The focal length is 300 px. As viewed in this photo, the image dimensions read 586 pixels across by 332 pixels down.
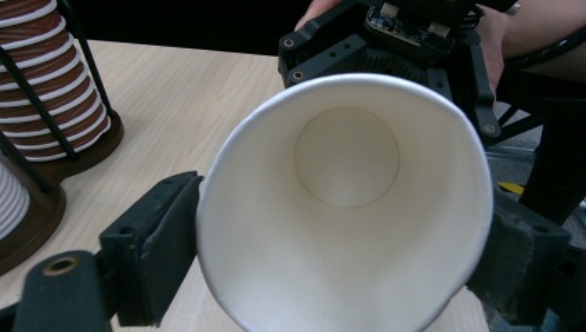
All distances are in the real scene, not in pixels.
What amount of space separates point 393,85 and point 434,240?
0.155ft

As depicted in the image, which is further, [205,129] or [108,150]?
[205,129]

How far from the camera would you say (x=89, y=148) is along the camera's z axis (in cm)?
28.2

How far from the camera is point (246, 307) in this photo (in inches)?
3.20

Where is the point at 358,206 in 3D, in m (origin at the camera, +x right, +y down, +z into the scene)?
(0.028, 0.017, 0.130)

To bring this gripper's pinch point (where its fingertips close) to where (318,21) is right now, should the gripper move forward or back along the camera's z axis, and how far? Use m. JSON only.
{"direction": "forward", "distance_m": 0.045}

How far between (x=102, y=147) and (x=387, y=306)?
0.296 metres

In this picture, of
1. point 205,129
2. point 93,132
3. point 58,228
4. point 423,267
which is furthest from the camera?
point 205,129

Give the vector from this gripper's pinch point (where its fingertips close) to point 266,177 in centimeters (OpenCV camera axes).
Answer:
(-1.8, -0.4, -1.5)

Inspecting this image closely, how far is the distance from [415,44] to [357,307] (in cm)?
12.9

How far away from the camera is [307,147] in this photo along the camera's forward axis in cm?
12.4

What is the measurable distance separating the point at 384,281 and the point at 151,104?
34.8 cm

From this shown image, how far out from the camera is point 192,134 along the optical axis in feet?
1.056

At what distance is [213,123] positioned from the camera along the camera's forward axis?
1.102ft

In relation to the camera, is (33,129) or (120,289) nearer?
(120,289)

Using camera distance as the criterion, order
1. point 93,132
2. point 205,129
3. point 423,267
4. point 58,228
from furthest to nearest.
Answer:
point 205,129
point 93,132
point 58,228
point 423,267

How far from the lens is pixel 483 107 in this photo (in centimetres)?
14.5

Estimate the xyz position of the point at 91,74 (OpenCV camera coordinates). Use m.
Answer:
(-0.191, -0.088, 0.283)

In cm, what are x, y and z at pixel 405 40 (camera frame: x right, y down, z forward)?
(5.7, -6.4, 15.2)

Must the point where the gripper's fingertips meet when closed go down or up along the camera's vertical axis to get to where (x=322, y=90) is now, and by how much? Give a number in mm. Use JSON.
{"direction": "up", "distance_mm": 25}

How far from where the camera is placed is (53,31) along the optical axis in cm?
22.6

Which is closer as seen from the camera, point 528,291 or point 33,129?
point 528,291

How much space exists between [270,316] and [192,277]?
0.496 ft

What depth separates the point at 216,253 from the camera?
0.081m

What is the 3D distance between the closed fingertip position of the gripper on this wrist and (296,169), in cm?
1.8

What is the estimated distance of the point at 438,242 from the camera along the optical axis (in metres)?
0.084
